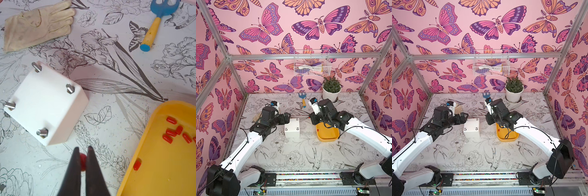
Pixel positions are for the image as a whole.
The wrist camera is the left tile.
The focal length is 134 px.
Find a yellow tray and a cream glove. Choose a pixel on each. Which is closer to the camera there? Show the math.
Yellow tray: at (184, 178), depth ≈ 25.4 cm
Cream glove: at (39, 23), depth ≈ 44.2 cm
Compare the depths: 25.4 < 44.2
Answer: yellow tray
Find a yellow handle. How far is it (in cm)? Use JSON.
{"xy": [155, 21], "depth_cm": 36.2}
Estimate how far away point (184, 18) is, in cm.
37.1
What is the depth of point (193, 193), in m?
0.245
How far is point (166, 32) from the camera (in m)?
0.366
